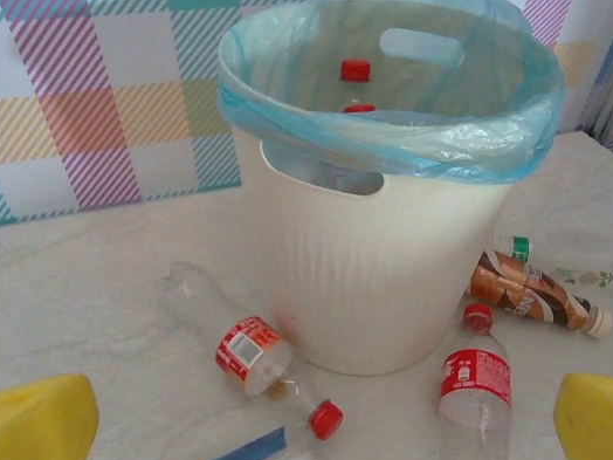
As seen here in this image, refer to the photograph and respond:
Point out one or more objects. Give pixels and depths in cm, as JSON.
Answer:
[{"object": "bin", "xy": [364, 283], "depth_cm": 36.3}]

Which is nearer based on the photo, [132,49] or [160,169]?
[132,49]

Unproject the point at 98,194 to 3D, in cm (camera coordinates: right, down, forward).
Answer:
(-30.6, -5.2, 68.4)

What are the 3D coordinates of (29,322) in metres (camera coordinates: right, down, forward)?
(-0.309, 0.103, 0.520)

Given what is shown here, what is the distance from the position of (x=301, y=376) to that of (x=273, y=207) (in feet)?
0.666

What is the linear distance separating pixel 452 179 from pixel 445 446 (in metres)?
0.271

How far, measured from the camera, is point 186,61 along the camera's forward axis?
0.600m

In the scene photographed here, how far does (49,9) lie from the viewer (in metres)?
0.519

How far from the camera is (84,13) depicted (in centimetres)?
53.1

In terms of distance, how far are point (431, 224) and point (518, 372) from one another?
0.260m

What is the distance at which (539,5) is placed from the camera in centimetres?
69.4

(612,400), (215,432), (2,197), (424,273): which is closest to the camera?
(612,400)

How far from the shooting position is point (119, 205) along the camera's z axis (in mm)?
705

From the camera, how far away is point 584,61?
79.2 cm

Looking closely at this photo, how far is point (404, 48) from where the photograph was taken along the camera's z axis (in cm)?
47.0

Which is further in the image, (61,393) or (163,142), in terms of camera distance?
(163,142)

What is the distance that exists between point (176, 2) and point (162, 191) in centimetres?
27.5

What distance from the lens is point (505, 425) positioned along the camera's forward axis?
0.401m
